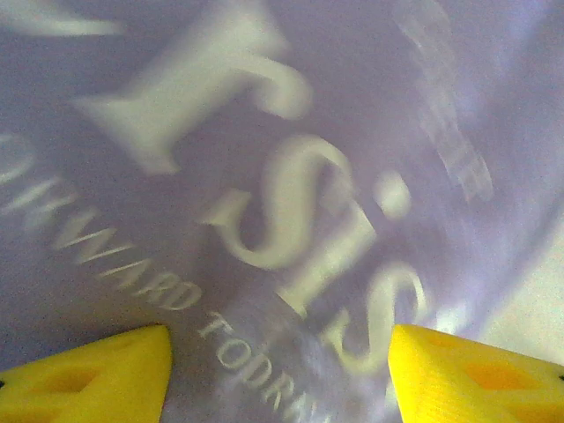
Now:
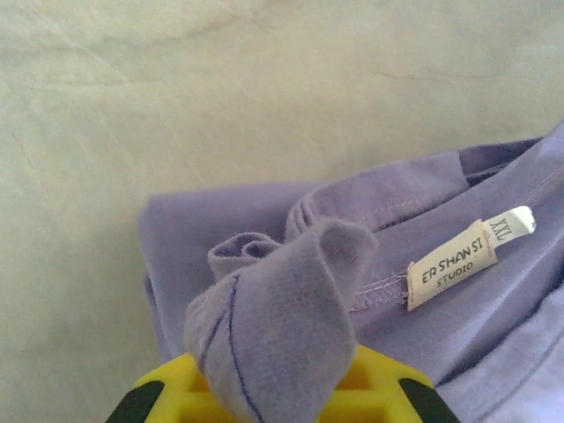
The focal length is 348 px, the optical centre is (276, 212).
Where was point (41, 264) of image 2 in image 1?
out of view
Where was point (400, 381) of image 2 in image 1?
on the gripper
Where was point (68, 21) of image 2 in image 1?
out of view
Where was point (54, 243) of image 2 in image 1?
out of view
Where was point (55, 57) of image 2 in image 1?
out of view
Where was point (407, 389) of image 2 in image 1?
on the gripper
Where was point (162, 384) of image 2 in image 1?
on the gripper
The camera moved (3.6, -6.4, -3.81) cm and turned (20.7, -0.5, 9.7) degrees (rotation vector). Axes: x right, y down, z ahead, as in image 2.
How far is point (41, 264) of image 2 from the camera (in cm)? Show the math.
In image 1: out of view, so can't triangulate
Estimated depth ≈ 11.9 cm
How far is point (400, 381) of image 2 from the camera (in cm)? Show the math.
In image 1: it moves with the camera, so can't triangulate
Estimated depth ≈ 6.2 cm
